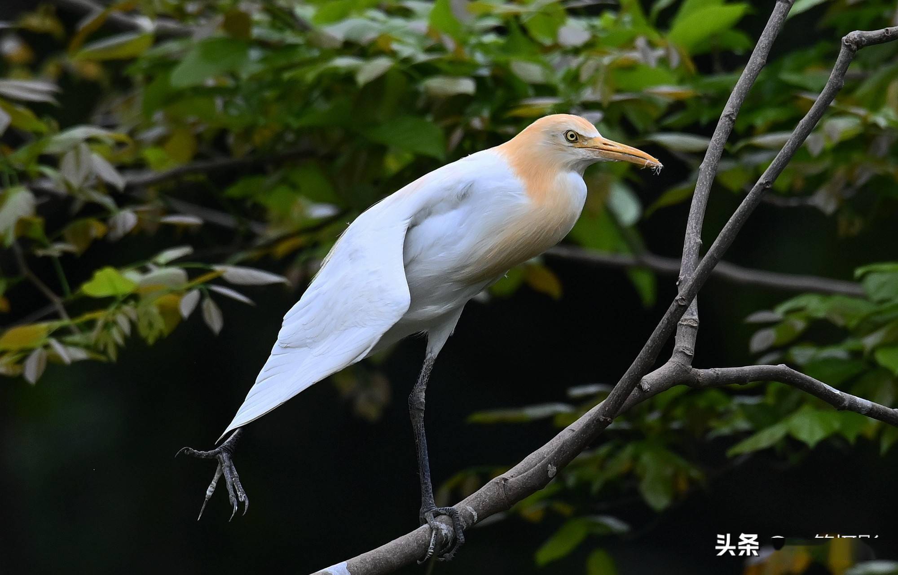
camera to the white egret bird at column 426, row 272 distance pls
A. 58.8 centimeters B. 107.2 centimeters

B.

